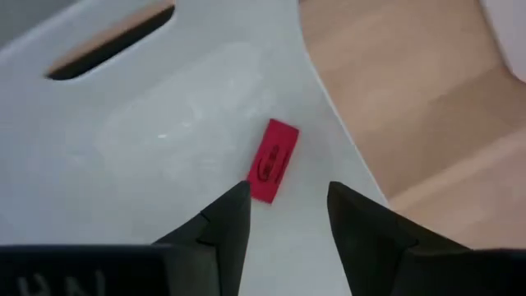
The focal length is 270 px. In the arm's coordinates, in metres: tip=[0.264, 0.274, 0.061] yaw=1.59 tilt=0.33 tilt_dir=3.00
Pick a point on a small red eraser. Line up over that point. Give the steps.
Small red eraser: at (280, 138)
Where the gripper would land: (277, 179)
Error right in the image ≈ 0.002 m
Error up in the image ≈ 0.025 m
Image right, in the arm's axes = (cos(yaw), sin(yaw)) = (cos(1.59), sin(1.59)) = (-0.019, 1.000)
Image up, in the arm's axes = (-sin(yaw), cos(yaw)) = (-1.000, -0.019)
Move = error right × image right + error up × image up = 0.002 × (-0.019, 1.000) + 0.025 × (-1.000, -0.019) = (-0.025, 0.002) m
Target = tip + move = (0.264, 0.274) + (-0.025, 0.002) = (0.239, 0.276) m
Distance to move = √((-0.025)² + 0.002²) = 0.025 m
Already lined up (within 0.02 m)? 0.025 ≥ 0.02, so no
